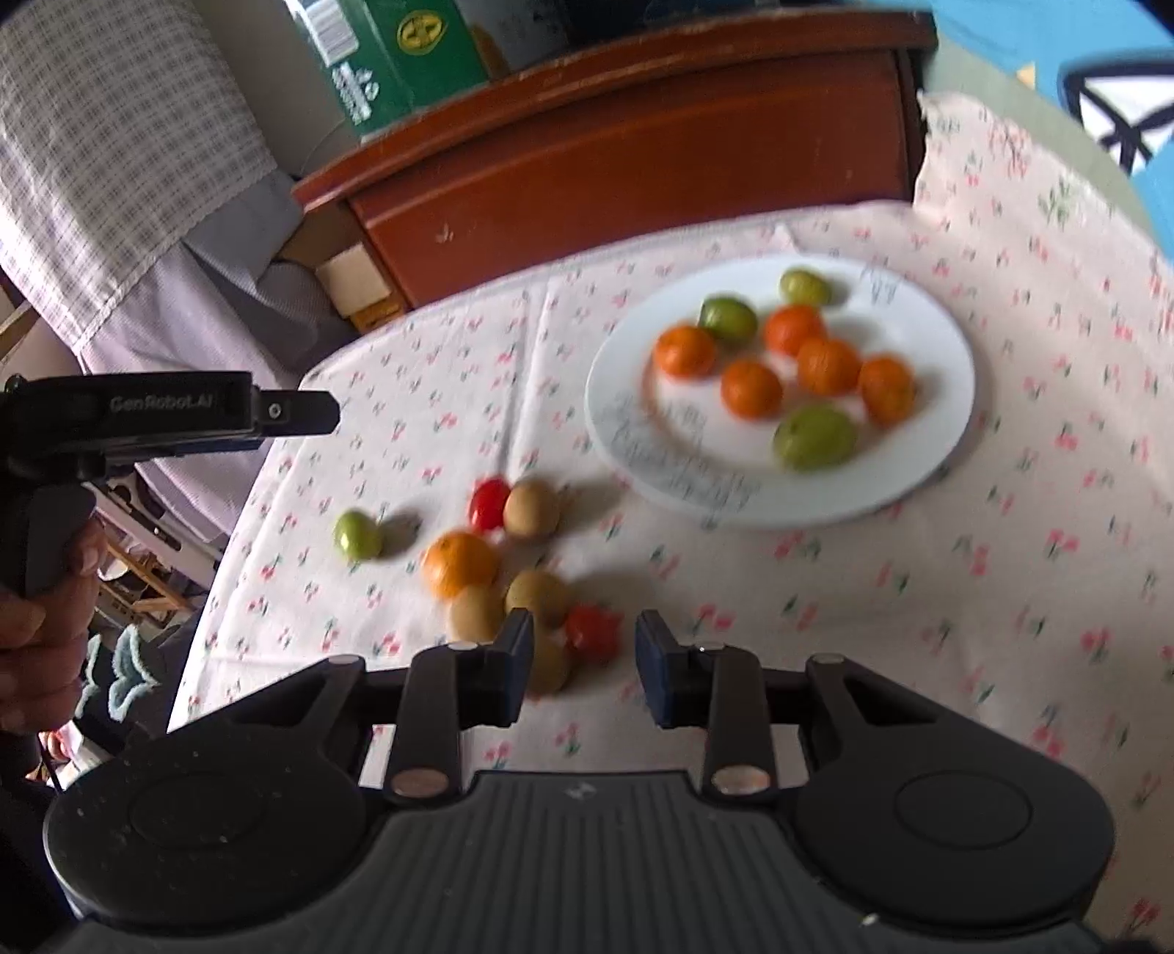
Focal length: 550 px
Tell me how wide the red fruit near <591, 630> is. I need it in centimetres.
2.0 centimetres
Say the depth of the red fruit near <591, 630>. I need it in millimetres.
202 millimetres
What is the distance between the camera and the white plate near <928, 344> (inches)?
9.2 inches
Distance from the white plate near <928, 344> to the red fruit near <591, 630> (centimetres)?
22.3 centimetres
